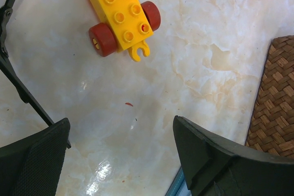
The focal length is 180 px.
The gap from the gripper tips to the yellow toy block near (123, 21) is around 0.081 metres.
